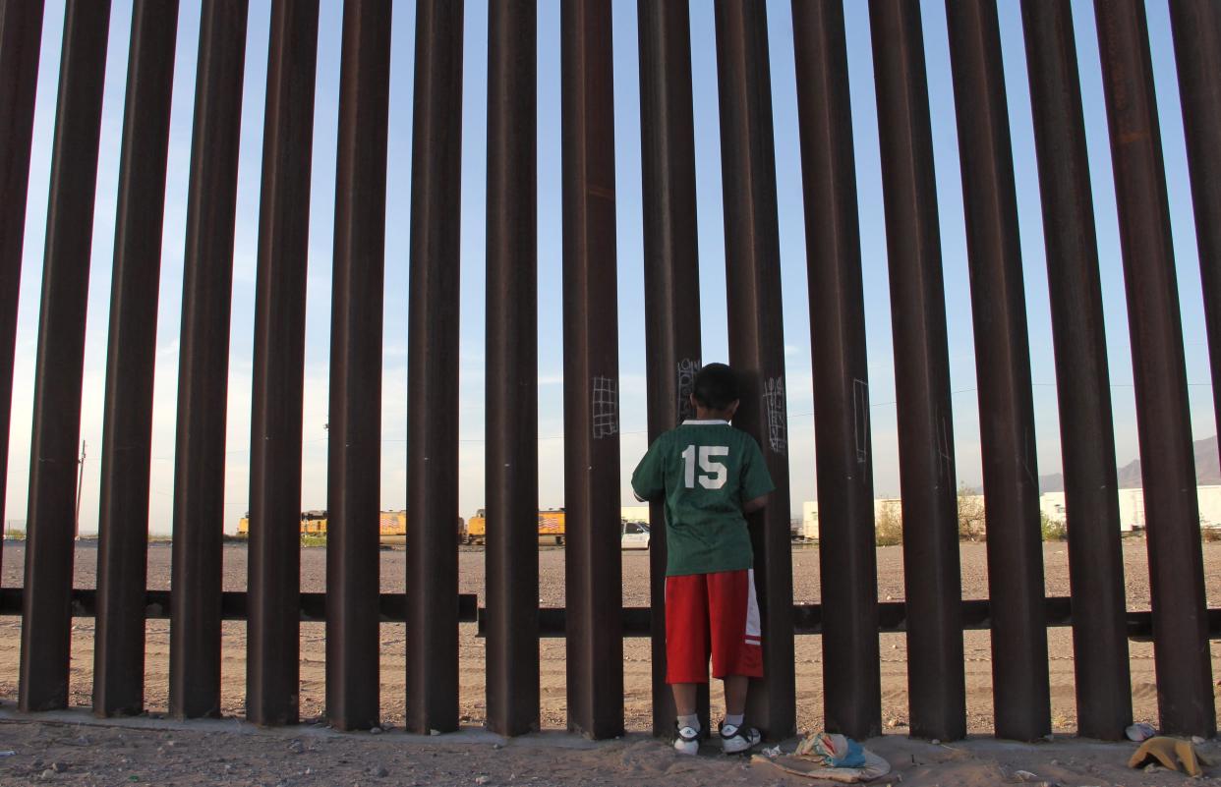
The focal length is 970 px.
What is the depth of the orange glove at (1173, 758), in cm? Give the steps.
Endpoints: (1132, 753), (1208, 763)
True size: about 26.1 cm
Size in the image = sqrt((1208 - 1132)^2 + (763 - 753)^2) = 77 px
Distance = focal length * true size / size in the image = 970 * 26.1 / 77 = 328.8 cm
